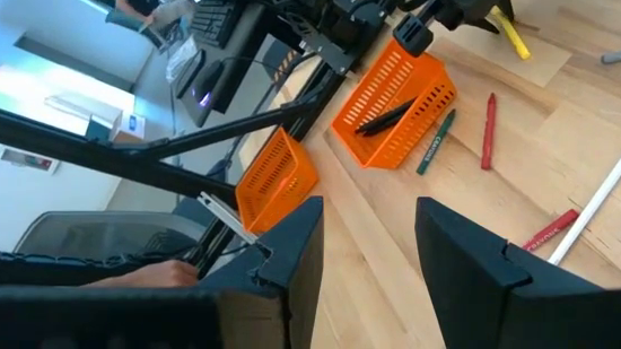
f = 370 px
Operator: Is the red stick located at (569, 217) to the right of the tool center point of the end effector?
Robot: Yes.
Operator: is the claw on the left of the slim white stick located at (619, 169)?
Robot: Yes.
